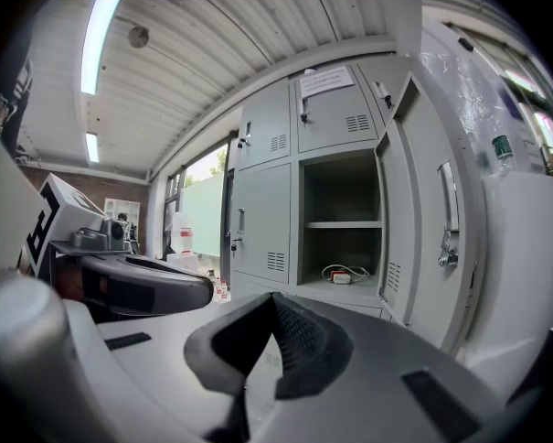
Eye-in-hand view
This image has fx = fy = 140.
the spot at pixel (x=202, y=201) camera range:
208.8 centimetres
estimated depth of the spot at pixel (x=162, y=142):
210.6 centimetres
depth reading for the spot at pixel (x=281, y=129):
49.8 centimetres
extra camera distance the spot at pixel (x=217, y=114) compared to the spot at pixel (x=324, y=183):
85.2 centimetres
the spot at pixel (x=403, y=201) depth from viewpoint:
21.6 centimetres
